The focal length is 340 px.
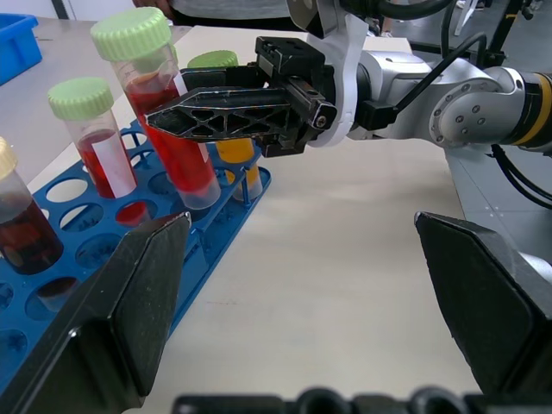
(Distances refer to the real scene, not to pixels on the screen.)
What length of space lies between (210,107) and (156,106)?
28mm

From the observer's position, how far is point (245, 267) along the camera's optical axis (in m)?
0.246

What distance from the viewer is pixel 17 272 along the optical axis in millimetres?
189

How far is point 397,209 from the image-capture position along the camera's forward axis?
11.25 inches

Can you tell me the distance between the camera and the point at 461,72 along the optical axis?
0.778 ft

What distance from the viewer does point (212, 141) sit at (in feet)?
0.608

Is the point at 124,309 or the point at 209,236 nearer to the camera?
the point at 124,309

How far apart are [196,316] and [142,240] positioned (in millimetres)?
159

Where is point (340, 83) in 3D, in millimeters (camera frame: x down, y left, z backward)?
(-71, -39, -195)

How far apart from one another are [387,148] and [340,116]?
168 millimetres

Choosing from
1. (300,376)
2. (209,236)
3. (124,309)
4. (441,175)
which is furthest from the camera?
(441,175)

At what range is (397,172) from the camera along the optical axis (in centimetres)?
32.2

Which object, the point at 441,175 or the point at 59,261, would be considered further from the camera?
the point at 441,175

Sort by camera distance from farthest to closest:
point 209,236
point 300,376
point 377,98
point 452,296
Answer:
point 209,236 → point 377,98 → point 300,376 → point 452,296

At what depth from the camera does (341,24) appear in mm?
179

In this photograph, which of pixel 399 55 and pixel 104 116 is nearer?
pixel 104 116

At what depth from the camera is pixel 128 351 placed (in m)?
0.063

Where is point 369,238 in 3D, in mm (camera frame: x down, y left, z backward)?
(25, -75, -263)

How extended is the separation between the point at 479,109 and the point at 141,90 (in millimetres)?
220

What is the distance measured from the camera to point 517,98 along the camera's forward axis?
23.4 centimetres

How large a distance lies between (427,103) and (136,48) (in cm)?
18.9

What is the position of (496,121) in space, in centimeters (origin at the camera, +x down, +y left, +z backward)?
(-6.2, -16.2, -24.1)

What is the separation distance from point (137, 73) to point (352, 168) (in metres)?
0.221
